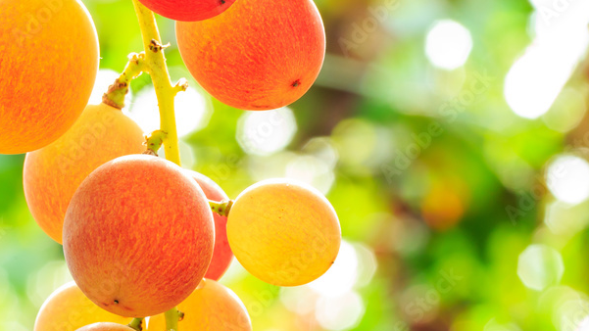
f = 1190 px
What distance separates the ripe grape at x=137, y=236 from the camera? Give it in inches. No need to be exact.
7 inches

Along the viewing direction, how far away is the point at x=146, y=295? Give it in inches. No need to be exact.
7 inches

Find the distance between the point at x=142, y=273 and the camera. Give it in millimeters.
189 millimeters

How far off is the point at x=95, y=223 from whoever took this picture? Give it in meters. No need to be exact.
0.19 meters

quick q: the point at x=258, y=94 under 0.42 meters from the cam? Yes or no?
Yes

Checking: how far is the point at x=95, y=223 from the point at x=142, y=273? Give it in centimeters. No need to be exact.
1 centimeter

